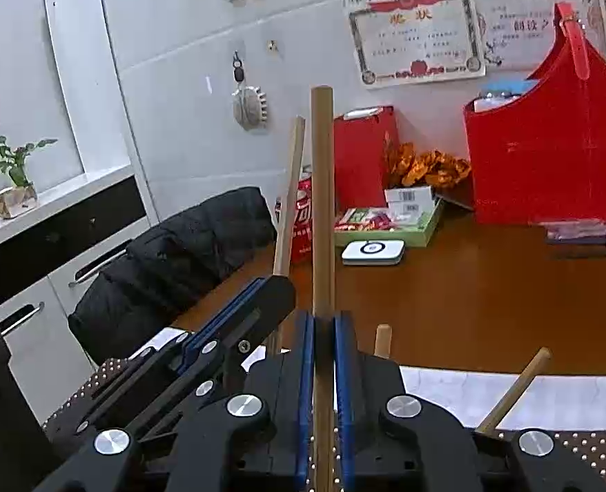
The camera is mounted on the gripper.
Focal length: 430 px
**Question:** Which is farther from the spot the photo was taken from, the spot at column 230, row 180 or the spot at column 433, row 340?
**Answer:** the spot at column 230, row 180

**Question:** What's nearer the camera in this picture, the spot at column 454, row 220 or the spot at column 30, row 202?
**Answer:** the spot at column 454, row 220

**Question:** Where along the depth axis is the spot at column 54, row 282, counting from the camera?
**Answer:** 110.3 centimetres

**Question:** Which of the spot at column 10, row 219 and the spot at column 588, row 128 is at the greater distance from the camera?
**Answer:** the spot at column 10, row 219

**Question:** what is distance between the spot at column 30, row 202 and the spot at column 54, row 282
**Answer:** 24.3 centimetres

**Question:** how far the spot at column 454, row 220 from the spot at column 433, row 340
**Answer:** 34.3 centimetres

